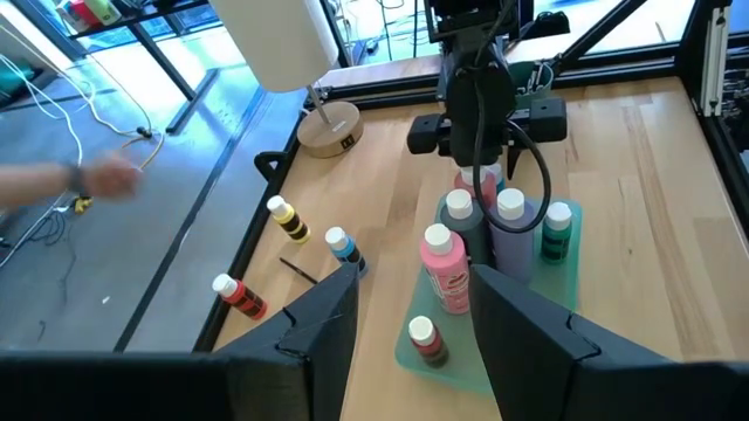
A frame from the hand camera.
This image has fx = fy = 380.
<question>Suppose a gust pushed the green bottle seen at 557,221 leftward in the camera's view. Would that bring it nearer to the pink bottle seen at 442,249 side to side?</question>
<answer>yes</answer>
<question>If the photo is flipped horizontally, on which side of the green bottle seen at 557,221 would the pink bottle seen at 442,249 appear: left or right?</question>
<answer>right</answer>
<question>Suppose a grasp at the current spot misses the purple bottle seen at 513,211. Seen from the camera, which side of the empty grasp is the purple bottle seen at 513,211 on, right or left?</question>
<answer>right</answer>
